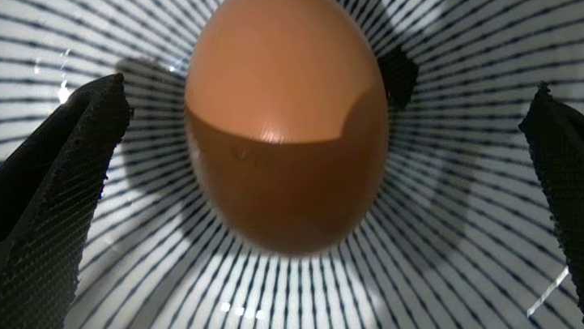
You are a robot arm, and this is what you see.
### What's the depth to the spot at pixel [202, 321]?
0.15 m

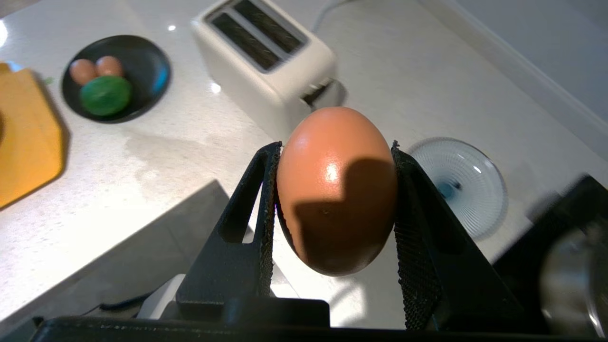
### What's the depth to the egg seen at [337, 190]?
0.09 m

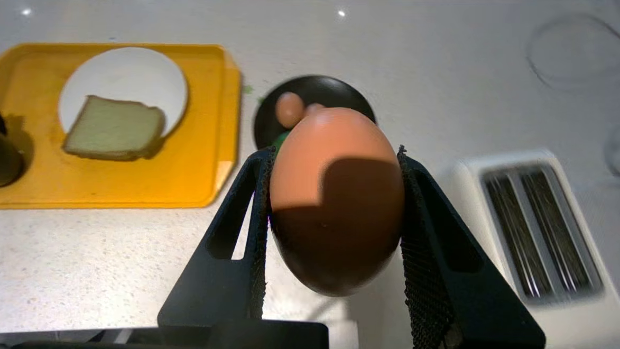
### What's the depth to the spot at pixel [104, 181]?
0.52 m

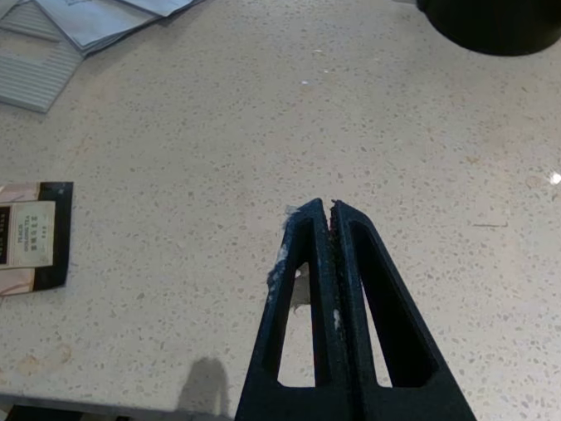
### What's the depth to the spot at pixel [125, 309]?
0.36 m

